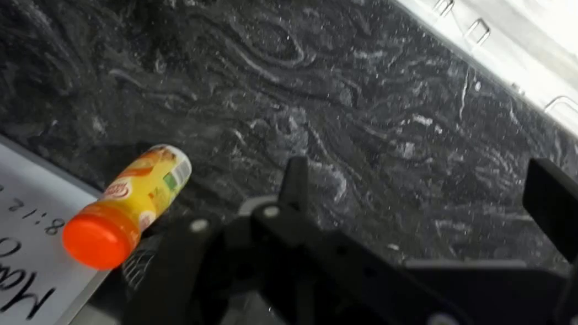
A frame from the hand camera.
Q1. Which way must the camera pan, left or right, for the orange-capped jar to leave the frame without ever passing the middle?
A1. Right

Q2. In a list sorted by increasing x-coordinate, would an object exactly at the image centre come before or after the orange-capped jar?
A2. After

